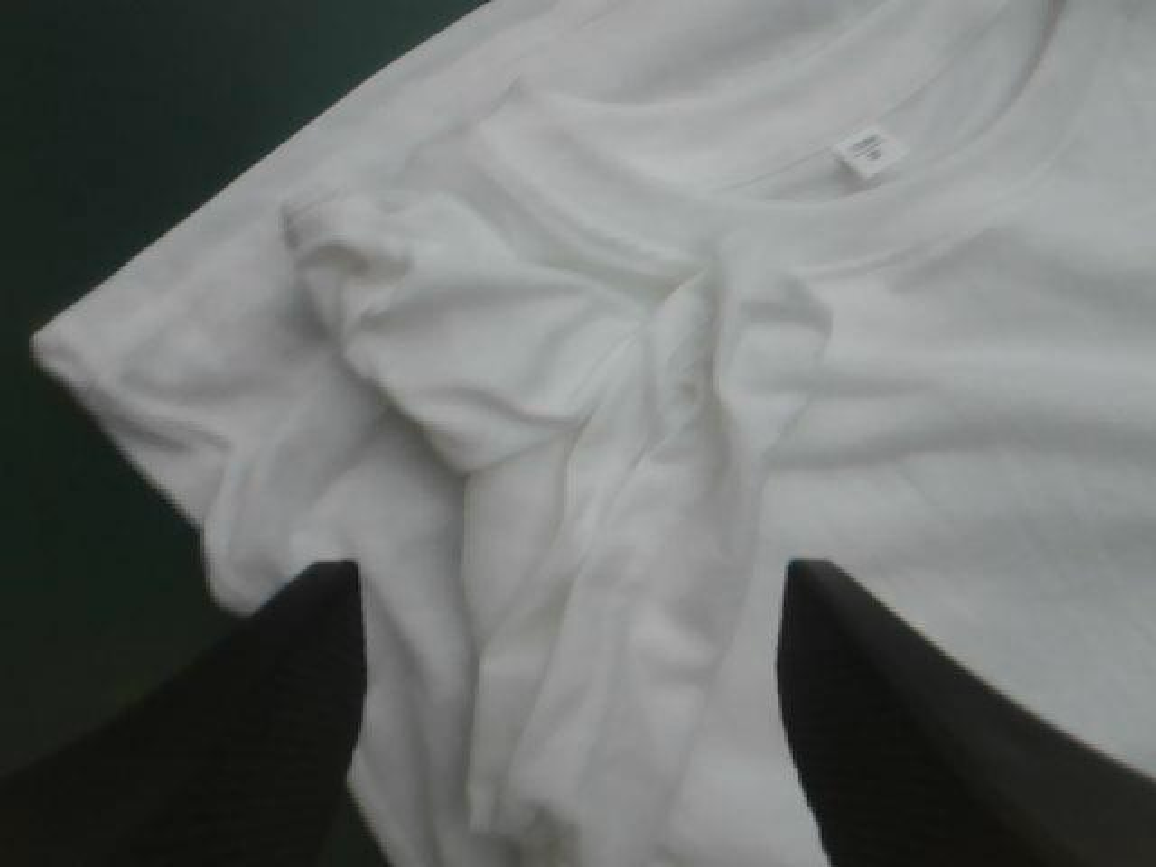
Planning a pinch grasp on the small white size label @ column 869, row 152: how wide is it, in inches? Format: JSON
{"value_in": 0.6}
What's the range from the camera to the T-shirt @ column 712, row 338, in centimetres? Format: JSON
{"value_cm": 23.1}
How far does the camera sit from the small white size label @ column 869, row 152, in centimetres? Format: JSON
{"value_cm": 24.8}
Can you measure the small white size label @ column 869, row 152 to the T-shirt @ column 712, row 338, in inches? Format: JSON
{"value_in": 2.8}
